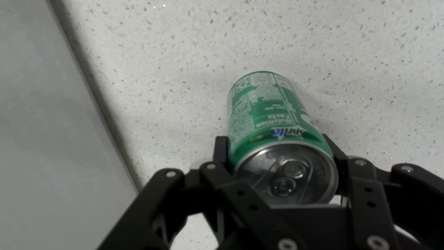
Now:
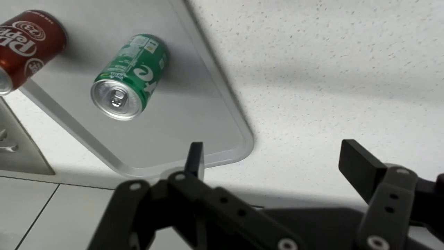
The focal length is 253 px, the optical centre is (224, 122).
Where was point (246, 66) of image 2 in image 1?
[159, 144]
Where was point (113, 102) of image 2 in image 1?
moved
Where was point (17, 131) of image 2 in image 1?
out of view
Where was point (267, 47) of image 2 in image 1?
[189, 126]
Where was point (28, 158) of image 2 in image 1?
out of view
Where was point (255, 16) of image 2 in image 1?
[175, 83]
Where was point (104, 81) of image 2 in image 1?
moved
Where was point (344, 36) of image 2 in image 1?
hidden
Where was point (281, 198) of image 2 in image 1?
out of view
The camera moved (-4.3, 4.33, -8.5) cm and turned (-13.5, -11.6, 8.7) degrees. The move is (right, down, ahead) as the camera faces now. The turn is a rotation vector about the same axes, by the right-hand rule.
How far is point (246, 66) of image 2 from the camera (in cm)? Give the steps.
In image 1: (159, 144)
Lens distortion: small
Corrected for the turn = (159, 144) rotated by (13.5, 11.6, -8.7) degrees = (211, 90)
Parallax in x = 211 − 246 = -35 px
Pixels from centre = 211 − 224 = -13 px
Depth = (focal length × move right − pixels from centre × move ahead) / parallax = (253 × (-4.3) − (-13) × (-8.5)) / (-35) = (-1087.9 − 110.5) / (-35) = -1198.4 / (-35) = 34.2 cm
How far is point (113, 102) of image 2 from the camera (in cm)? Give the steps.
In image 1: it moved, so can't triangulate
Depth by eye ≈ 26.4 cm
